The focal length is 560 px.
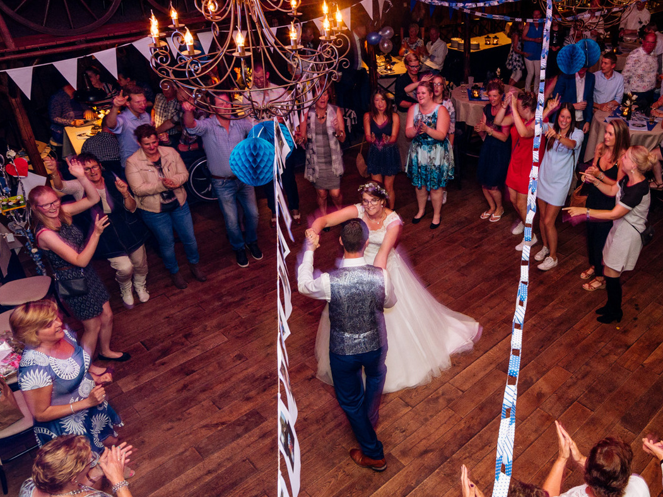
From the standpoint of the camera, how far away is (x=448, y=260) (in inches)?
206

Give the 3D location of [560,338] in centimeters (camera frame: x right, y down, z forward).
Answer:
(178, 70, 415)

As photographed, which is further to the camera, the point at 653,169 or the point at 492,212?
the point at 492,212

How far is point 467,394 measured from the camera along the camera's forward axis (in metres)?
3.79

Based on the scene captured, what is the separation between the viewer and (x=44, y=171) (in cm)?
525

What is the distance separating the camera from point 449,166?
5.50 m

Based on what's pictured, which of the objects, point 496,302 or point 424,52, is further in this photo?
point 424,52

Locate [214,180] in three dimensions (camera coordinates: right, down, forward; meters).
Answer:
(-1.00, -0.61, 5.21)

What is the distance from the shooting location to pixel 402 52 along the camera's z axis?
7984 millimetres

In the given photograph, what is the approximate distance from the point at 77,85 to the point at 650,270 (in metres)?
6.93

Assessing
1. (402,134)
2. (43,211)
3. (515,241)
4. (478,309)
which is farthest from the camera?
(402,134)

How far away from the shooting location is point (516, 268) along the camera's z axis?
16.4 ft

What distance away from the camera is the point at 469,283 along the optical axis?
488 cm

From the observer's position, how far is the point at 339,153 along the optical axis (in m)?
5.46

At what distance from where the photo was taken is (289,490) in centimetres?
288

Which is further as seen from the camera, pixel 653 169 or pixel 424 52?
pixel 424 52

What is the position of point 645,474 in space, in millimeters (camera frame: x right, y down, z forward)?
(1839, 1327, 3056)

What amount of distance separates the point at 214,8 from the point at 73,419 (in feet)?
6.95

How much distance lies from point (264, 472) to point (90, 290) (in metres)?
1.71

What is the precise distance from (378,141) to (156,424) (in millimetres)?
3161

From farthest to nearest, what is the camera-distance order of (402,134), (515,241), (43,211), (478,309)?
(402,134)
(515,241)
(478,309)
(43,211)

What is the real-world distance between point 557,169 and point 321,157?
2.19m

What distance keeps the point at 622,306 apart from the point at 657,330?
362mm
